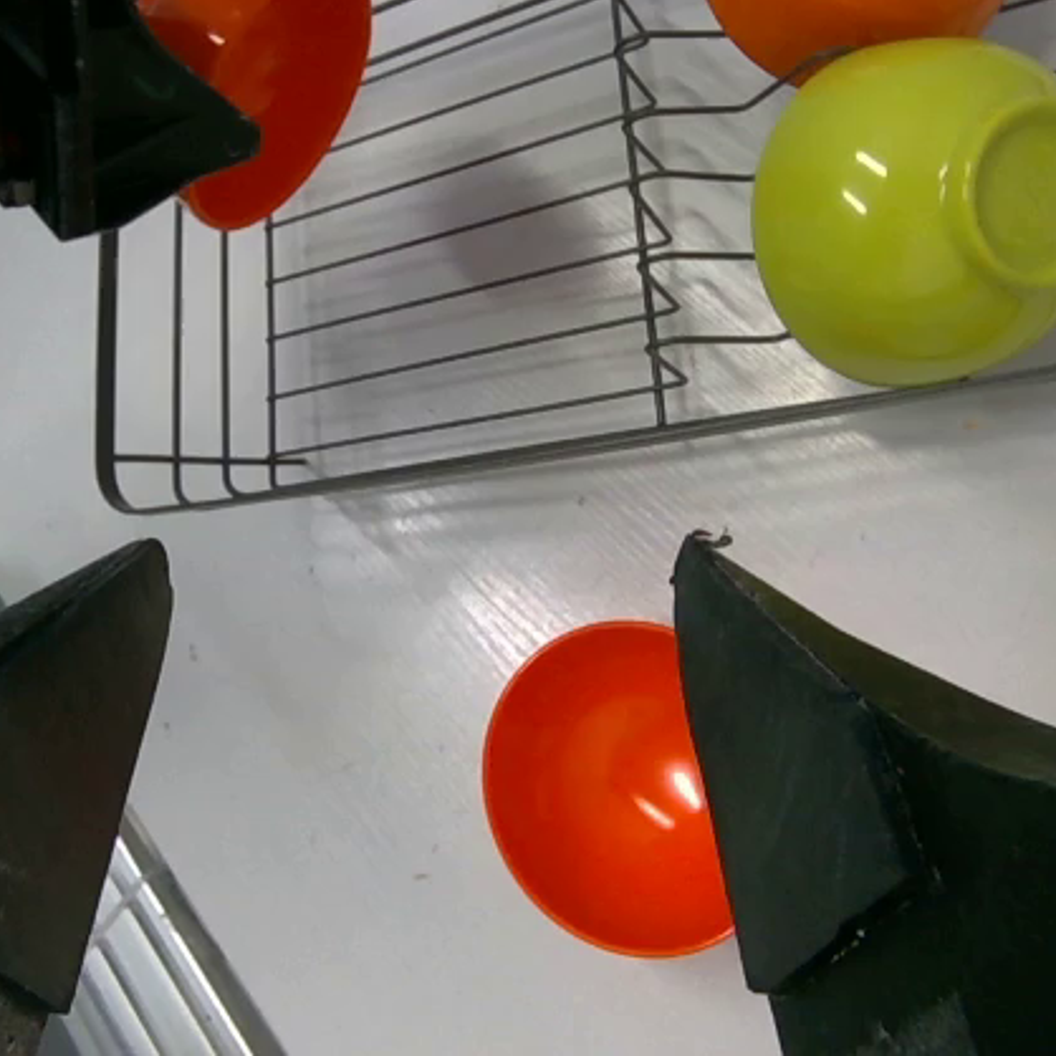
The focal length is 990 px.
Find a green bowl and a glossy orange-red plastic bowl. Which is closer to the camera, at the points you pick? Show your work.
Green bowl: pixel (941, 185), depth ≈ 26.7 cm
Glossy orange-red plastic bowl: pixel (592, 779), depth ≈ 38.2 cm
Comparison: 26.7 < 38.2
Closer: green bowl
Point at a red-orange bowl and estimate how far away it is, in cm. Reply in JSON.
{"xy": [266, 18], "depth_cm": 35.5}
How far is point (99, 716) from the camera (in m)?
0.122
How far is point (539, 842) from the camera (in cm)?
36.9
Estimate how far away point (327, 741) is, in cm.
46.5
